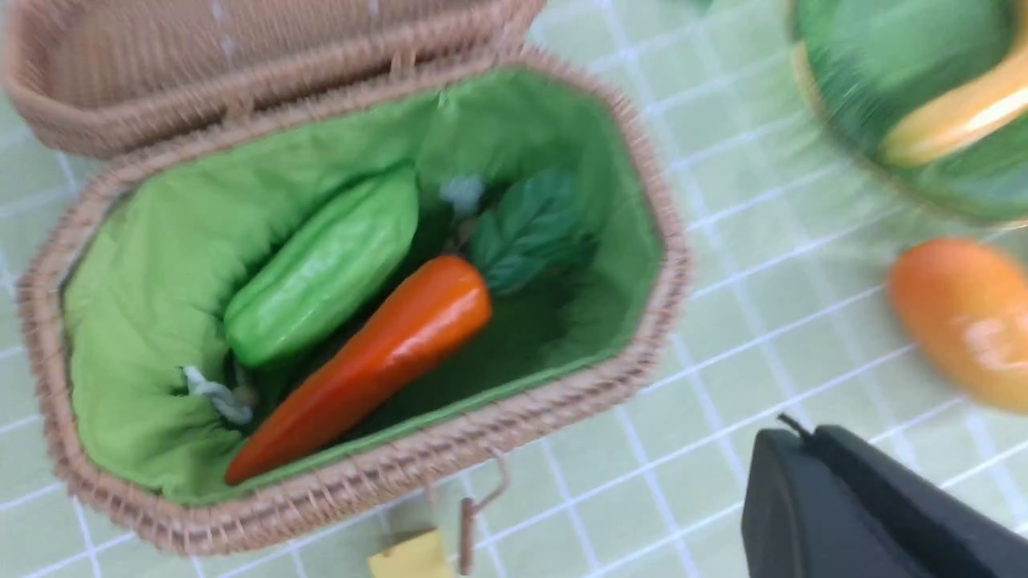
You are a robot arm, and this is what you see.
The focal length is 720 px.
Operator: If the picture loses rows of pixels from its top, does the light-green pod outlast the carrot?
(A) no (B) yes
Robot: A
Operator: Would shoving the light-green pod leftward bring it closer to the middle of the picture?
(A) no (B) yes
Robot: A
